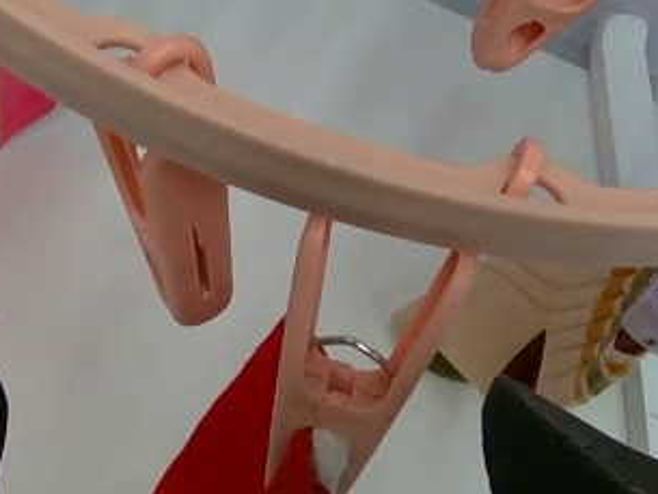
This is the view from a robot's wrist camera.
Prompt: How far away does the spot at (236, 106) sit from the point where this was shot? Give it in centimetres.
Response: About 12.1 centimetres.

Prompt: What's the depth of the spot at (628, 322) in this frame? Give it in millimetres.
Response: Approximately 200 millimetres.

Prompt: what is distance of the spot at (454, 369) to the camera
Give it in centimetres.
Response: Looks like 46.7 centimetres.

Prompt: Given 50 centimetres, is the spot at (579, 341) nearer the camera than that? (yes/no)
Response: yes

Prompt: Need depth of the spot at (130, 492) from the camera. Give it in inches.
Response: I'd estimate 16.4 inches.

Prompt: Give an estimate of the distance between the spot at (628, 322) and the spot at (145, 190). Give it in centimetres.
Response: Straight line: 11.7 centimetres.

